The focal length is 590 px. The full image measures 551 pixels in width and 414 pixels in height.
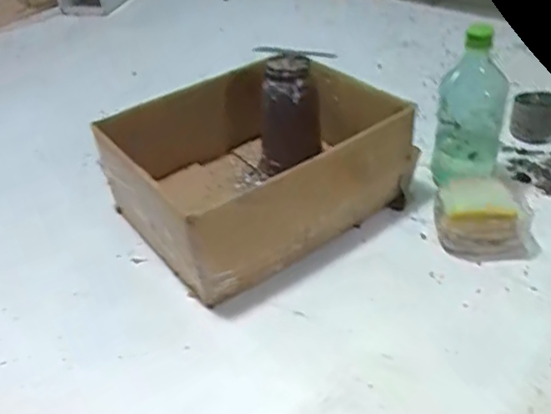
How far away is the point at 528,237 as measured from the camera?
0.68 meters

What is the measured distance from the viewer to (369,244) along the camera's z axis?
0.70 m

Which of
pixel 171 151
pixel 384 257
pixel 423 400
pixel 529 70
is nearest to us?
pixel 423 400

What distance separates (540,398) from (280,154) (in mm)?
425

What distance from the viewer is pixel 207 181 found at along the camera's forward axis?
782 mm

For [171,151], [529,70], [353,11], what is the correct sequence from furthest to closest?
[353,11] > [529,70] > [171,151]

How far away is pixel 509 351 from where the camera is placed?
0.57 meters

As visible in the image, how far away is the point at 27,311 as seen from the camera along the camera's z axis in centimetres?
63.4

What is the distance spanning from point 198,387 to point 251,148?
1.271 ft

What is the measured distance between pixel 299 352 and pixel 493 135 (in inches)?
14.56

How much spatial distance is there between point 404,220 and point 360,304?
0.15 metres

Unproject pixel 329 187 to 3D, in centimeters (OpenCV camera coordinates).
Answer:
(6.0, -2.2, 65.0)

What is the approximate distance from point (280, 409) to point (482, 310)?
0.779 ft

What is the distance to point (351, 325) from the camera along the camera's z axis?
0.60 m

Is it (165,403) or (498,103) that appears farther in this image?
(498,103)

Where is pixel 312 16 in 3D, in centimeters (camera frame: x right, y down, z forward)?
(9.0, -46.8, 144.8)

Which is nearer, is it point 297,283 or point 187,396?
point 187,396

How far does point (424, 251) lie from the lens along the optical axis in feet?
2.24

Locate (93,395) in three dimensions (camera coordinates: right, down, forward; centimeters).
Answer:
(-17.3, 17.8, 56.0)

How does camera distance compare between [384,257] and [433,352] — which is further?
[384,257]

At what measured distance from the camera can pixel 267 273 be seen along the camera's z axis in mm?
659

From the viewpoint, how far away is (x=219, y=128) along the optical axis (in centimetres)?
81.4

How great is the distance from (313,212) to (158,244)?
190 mm
